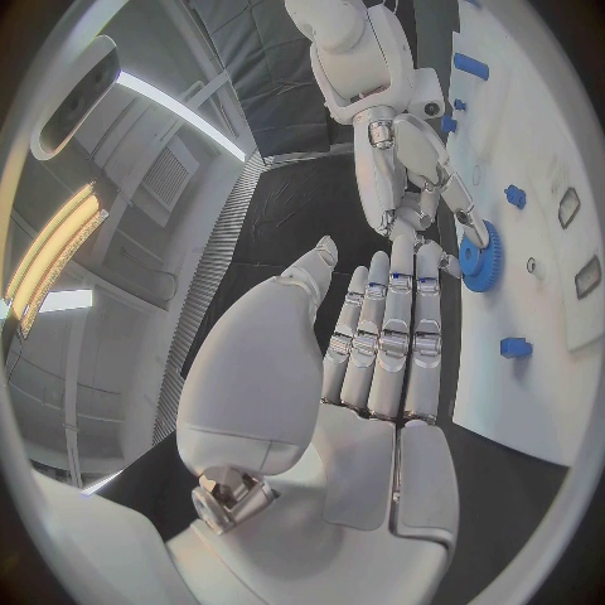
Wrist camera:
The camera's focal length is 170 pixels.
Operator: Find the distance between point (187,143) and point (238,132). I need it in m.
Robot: 0.772 meters
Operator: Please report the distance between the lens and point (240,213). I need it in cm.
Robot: 126.1 centimeters
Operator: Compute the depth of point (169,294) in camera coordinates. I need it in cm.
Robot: 136.4 centimeters
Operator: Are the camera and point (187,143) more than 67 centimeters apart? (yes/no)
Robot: yes
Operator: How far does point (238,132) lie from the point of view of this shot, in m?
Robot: 1.807 meters
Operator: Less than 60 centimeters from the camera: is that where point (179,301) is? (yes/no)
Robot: no
